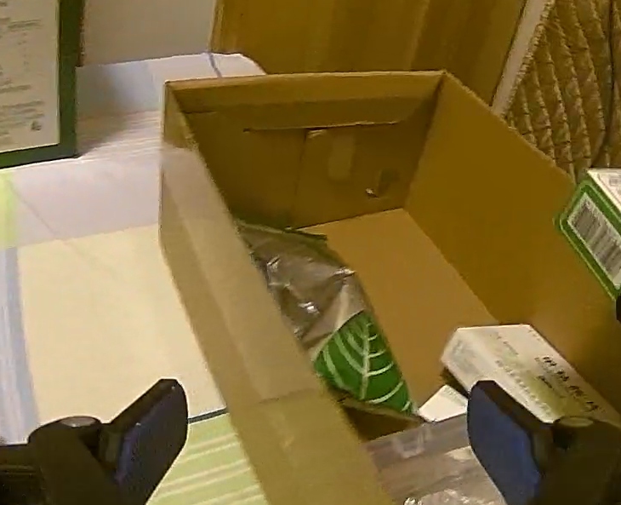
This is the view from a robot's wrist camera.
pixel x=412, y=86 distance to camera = 17 inches
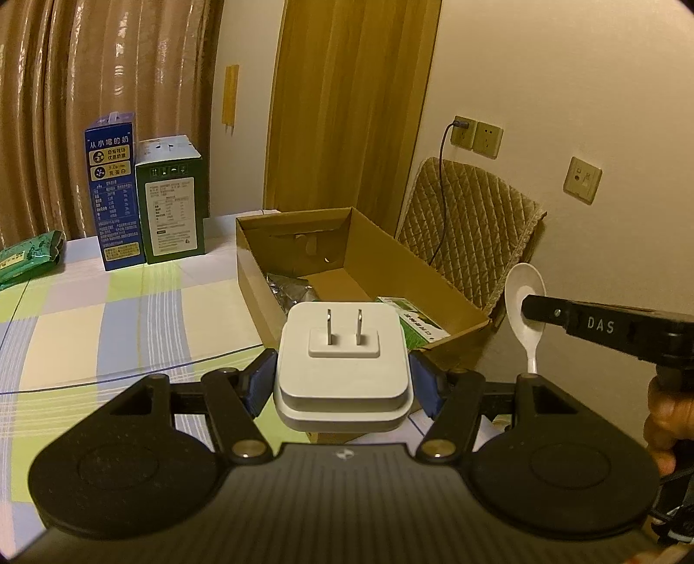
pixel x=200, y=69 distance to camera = 44 inches
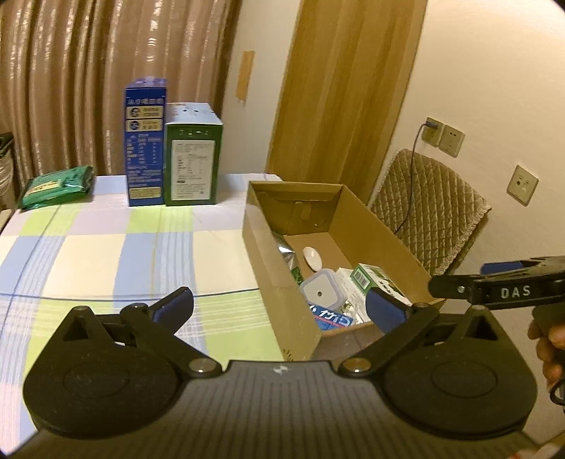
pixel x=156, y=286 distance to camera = 15 inches
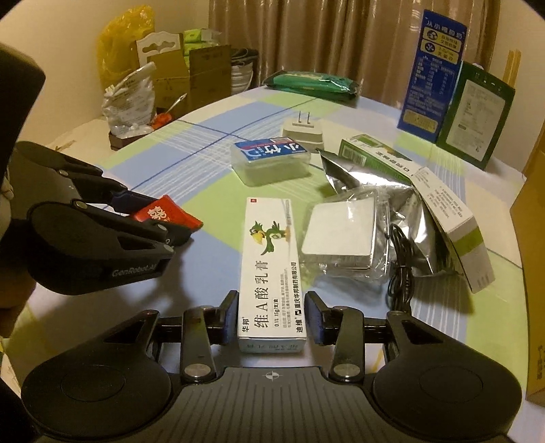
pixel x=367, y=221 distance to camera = 7 inches
